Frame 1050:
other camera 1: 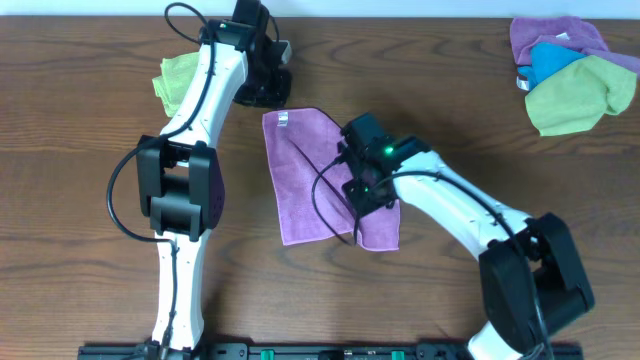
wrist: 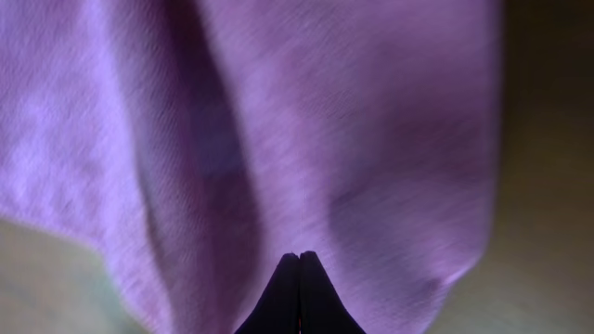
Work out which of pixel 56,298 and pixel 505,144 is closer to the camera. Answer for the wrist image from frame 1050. pixel 505,144
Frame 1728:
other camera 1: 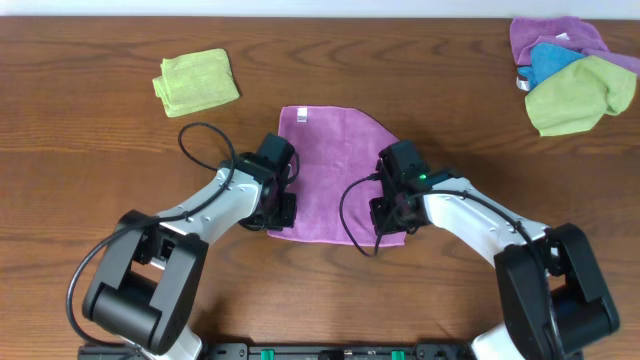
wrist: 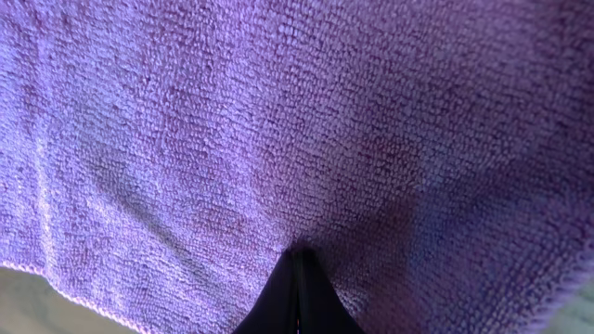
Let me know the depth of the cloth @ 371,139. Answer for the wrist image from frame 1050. 13 centimetres
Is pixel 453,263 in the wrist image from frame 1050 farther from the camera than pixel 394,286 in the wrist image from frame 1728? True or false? true
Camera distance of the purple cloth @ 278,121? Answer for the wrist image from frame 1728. 8 centimetres
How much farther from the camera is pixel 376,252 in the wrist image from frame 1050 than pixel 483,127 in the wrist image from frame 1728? 7 centimetres
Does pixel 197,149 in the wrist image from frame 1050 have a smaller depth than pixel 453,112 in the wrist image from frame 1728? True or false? false
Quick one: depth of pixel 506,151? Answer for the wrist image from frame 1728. 7 centimetres
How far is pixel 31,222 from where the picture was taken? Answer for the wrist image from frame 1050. 15 centimetres
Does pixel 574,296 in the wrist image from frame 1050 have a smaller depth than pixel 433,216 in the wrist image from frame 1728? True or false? false
